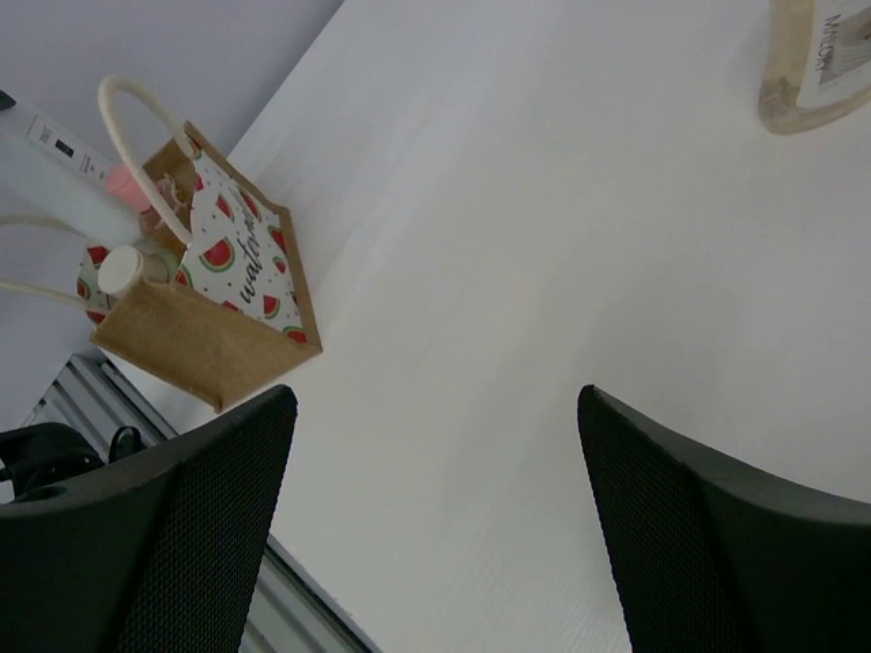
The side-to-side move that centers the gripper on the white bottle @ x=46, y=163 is 30.1 centimeters to the left.
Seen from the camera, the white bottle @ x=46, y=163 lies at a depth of 40.3 centimeters.
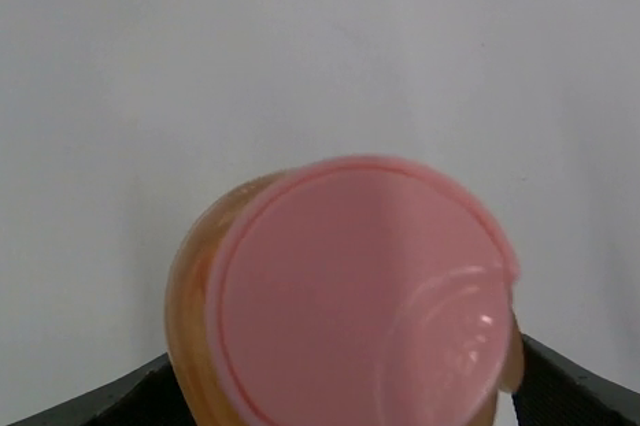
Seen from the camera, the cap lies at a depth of 9.2 centimeters.
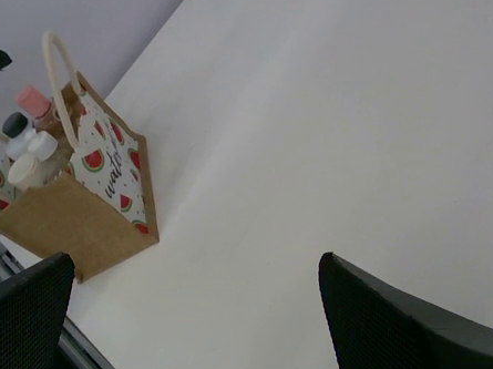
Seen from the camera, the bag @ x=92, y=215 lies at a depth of 51.7 centimeters.
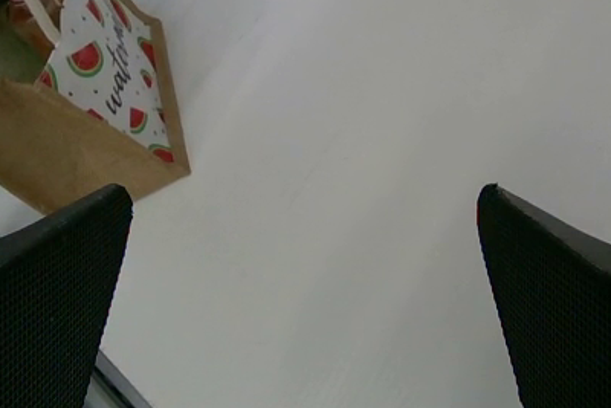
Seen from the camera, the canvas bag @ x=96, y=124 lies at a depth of 46.7 centimeters.
